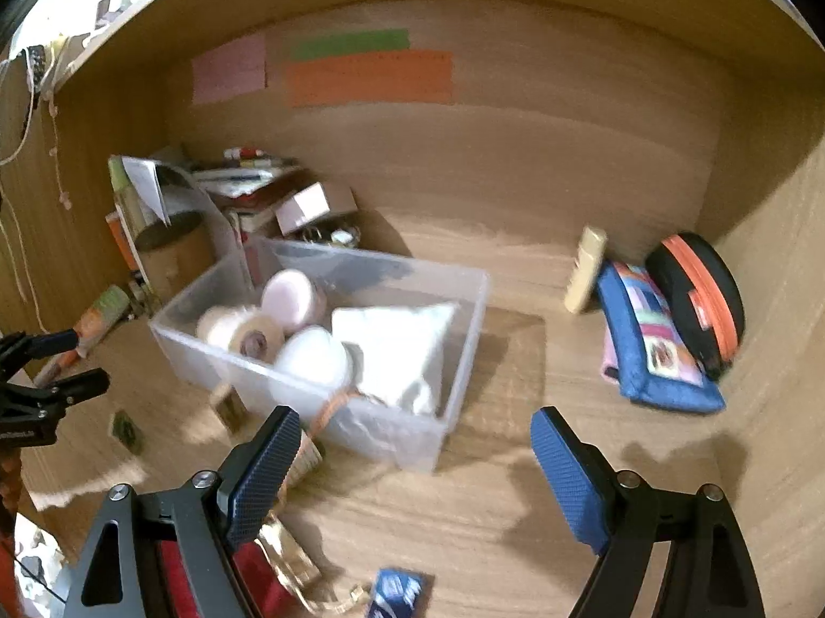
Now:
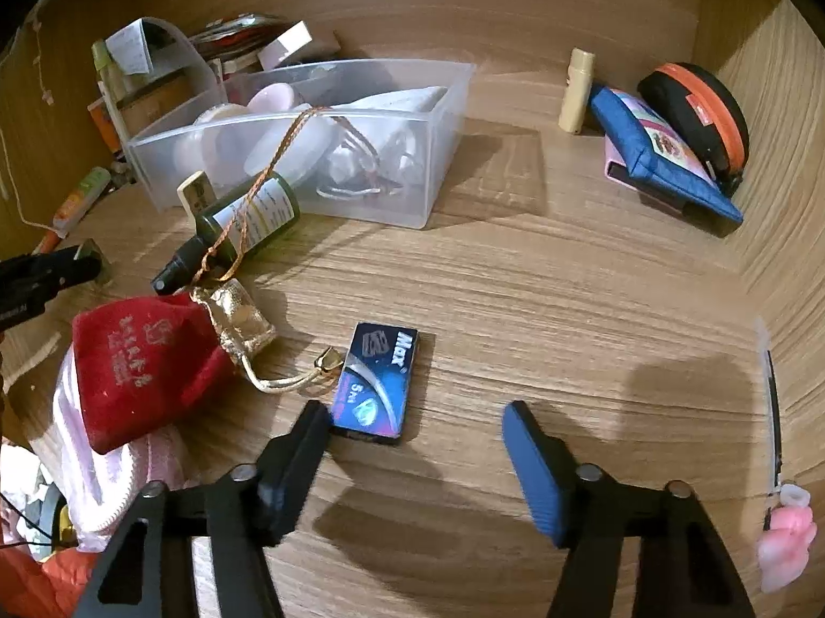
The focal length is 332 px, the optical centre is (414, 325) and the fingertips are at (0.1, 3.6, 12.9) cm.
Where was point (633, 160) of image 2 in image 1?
[626, 381]
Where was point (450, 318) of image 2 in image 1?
[448, 560]
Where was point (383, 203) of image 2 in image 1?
[398, 445]
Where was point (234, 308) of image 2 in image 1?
[282, 546]
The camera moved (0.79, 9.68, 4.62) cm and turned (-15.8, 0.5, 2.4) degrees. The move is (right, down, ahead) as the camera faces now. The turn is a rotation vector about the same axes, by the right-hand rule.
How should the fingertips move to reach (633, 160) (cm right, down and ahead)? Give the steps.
In image 1: (626, 381)
Lens distortion: too large to triangulate
Estimated depth ≈ 18.1 cm
Right of the camera ≈ 16.1 cm
Down from the camera ≈ -12.1 cm
From the fingertips = (right, down, depth) - fingertips = (16.1, -12.1, 18.1) - (0.1, 3.6, 12.9) = (16.0, -15.7, 5.2) cm
Would the fingertips close on that exact spot? no
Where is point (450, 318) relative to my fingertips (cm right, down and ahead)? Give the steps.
In image 1: (448, 560)
Lens distortion: too large to triangulate
Estimated depth ≈ 15.2 cm
Right of the camera = (x - centre x) × depth / focal length = (450 - 414) × 15.2 / 332 = 1.6 cm
Down from the camera = (y - centre y) × depth / focal length = (318 - 325) × 15.2 / 332 = -0.3 cm
From the fingertips = (right, down, depth) - fingertips = (1.6, -0.3, 15.2) - (0.1, 3.6, 12.9) = (1.5, -3.9, 2.3) cm
Would the fingertips close on that exact spot? no
